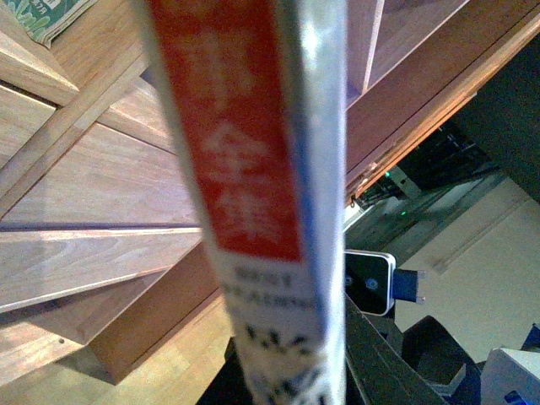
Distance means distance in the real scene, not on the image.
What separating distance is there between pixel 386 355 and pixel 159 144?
0.348 metres

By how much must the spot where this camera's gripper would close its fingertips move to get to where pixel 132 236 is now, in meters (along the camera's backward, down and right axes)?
(-0.418, 0.024, -0.222)

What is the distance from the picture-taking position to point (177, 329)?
906 millimetres

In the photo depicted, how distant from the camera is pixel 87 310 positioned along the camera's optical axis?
82.3cm

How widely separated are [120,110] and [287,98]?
0.932 feet

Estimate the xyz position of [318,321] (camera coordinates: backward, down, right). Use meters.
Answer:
(-0.058, 0.020, 0.008)

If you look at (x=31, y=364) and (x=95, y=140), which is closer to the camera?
(x=95, y=140)

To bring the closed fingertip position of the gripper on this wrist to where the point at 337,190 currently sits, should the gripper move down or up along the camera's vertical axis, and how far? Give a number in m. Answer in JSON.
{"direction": "up", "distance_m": 0.024}

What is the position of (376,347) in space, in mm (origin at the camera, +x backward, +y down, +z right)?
(-68, 29, 22)

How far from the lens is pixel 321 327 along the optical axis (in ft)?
0.193

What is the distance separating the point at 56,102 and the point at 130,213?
0.769 feet

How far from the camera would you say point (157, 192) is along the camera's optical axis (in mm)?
458

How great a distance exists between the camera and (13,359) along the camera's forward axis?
0.705 m

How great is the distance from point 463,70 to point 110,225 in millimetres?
819

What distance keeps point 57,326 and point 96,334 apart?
94 millimetres

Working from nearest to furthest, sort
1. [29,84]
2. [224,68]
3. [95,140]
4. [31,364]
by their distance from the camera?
[224,68] < [29,84] < [95,140] < [31,364]

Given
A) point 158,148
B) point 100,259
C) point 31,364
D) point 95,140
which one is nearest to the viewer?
point 95,140

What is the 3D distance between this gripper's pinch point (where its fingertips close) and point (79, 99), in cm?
23.3

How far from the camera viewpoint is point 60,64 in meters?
0.248

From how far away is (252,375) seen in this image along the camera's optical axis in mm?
60

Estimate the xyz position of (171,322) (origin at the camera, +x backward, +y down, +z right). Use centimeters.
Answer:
(-90.6, 31.1, -26.5)

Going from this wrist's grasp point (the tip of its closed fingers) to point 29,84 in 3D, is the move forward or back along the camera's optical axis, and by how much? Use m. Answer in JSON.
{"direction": "forward", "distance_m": 0.111}

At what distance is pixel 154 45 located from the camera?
0.047 m

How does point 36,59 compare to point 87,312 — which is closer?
point 36,59

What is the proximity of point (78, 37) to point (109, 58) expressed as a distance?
30 mm

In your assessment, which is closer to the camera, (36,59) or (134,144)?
(36,59)

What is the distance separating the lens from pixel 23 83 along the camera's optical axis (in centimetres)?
21.0
